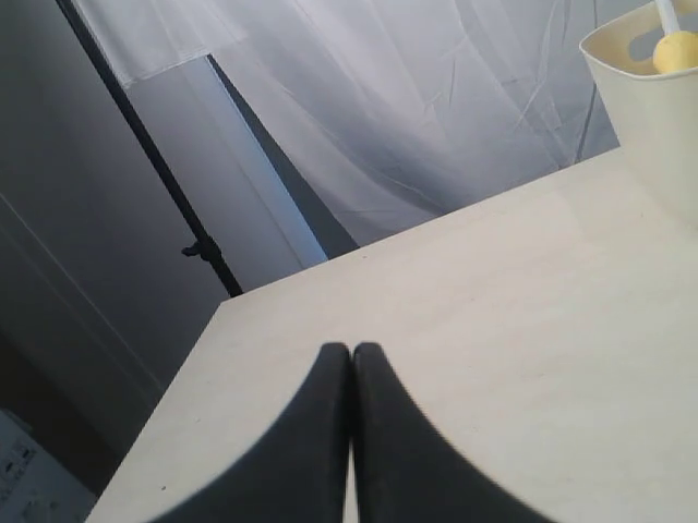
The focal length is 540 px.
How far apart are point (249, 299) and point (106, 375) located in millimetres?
905

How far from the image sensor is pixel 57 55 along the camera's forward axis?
41.05 inches

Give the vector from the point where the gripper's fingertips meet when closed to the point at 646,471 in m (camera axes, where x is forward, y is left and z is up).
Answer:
(0.175, -0.160, -0.096)

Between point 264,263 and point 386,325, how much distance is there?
0.67 meters

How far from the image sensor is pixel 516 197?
64.7 centimetres

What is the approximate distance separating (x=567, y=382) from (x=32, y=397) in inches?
51.98

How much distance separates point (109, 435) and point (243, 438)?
1209 mm

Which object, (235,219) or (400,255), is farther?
(235,219)

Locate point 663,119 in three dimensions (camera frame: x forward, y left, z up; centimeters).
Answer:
(39.4, -22.9, 8.5)

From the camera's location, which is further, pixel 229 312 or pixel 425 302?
pixel 229 312

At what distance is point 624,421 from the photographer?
32.7cm

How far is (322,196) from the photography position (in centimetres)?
99.0

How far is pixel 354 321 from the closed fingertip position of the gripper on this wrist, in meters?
0.46

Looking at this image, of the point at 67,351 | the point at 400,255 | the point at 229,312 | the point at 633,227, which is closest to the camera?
the point at 633,227

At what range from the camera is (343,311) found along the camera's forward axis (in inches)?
23.88

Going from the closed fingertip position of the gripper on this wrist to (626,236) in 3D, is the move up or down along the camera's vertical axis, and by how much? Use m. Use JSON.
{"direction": "up", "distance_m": 0.031}

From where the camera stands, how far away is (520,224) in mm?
585

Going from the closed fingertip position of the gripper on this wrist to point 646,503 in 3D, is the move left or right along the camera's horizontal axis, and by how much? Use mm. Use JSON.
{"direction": "right", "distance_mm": 152}

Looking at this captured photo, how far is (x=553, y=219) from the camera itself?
1.844 ft

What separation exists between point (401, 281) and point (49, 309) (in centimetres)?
113.3

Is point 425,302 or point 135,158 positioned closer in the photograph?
point 425,302

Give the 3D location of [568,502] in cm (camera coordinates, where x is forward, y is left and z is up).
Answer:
(29.9, -12.2, -14.7)

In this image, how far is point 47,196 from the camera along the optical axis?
1.21 meters

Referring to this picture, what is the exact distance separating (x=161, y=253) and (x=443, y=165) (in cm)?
69.1

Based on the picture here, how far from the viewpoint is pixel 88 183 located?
1175 mm

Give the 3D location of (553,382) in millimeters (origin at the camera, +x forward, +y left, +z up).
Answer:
(377, -143, -102)

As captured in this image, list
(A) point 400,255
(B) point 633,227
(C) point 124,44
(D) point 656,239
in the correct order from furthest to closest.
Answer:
(C) point 124,44, (A) point 400,255, (B) point 633,227, (D) point 656,239
